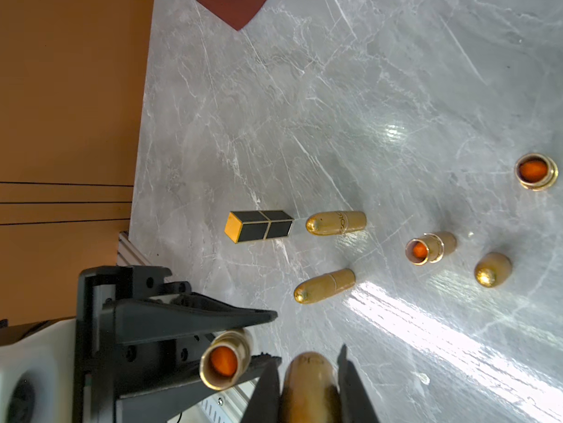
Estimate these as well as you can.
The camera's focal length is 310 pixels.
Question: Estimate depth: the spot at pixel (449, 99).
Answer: I'd say 233 mm.

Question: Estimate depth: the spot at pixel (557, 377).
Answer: I'd say 190 mm.

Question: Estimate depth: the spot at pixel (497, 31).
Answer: I'd say 208 mm.

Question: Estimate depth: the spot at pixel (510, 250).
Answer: I'd say 206 mm.

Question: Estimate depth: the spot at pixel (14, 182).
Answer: I'd say 591 mm.

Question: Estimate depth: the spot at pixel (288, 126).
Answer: I'd say 361 mm.

